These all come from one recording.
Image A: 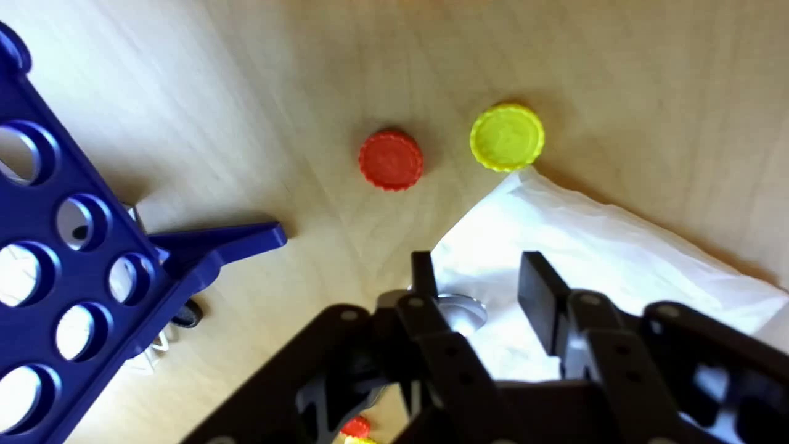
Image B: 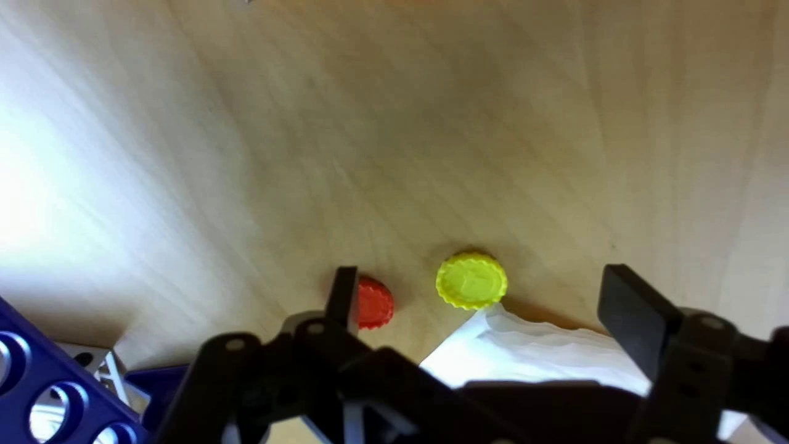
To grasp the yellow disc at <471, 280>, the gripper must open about 3 centimetres.
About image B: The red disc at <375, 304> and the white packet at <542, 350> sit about 8 centimetres from each other.
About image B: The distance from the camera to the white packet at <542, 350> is 21 centimetres.
